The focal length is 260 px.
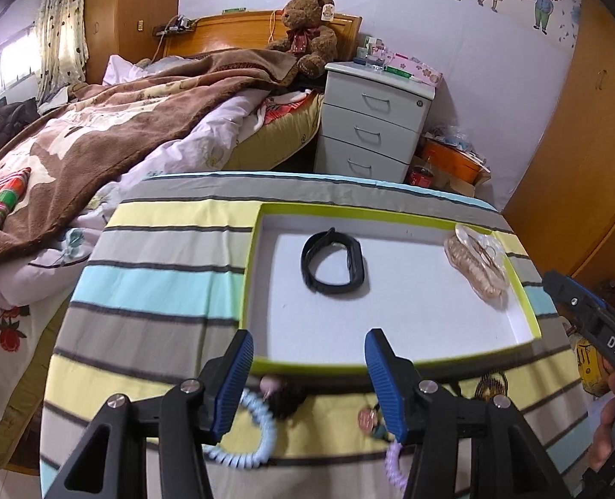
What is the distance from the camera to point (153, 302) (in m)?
0.195

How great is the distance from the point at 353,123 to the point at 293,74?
323mm

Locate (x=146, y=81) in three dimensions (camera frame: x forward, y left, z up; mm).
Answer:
(874, 748, 807)

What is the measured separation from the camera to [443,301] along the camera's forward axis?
0.751 ft

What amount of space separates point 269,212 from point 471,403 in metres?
0.227

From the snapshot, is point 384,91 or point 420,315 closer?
point 420,315

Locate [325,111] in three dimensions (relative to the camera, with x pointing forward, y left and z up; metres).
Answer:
(0.924, -0.071, 0.539)

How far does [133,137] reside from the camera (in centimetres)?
49.9

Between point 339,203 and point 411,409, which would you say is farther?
point 339,203

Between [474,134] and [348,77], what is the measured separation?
762mm

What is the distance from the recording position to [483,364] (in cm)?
18.7

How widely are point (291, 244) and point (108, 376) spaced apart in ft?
0.674

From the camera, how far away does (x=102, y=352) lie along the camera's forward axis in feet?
0.505

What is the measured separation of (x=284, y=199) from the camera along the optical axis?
0.999ft

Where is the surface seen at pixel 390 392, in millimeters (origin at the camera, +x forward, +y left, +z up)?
(78, -29, -49)

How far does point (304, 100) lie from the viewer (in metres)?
0.903

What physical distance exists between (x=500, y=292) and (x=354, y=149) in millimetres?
880

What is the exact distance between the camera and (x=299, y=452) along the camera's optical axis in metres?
0.134

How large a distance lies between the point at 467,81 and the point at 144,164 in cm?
137.6

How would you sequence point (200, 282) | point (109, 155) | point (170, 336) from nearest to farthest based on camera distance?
point (170, 336), point (200, 282), point (109, 155)

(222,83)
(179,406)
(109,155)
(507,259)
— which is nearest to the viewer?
(179,406)

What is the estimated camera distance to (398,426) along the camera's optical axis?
65 millimetres
